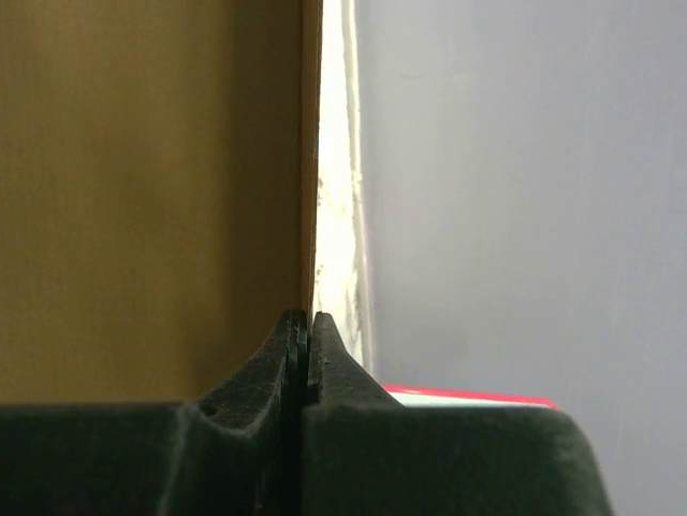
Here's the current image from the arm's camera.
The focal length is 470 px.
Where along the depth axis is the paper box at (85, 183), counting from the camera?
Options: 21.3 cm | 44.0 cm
21.3 cm
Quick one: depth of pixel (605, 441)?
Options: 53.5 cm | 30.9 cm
53.5 cm
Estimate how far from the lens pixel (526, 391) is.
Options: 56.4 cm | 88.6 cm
56.4 cm
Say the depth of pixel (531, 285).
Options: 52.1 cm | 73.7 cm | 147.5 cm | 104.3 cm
52.1 cm
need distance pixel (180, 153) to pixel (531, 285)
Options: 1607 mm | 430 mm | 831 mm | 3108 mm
430 mm
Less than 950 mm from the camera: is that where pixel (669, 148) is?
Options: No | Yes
Yes
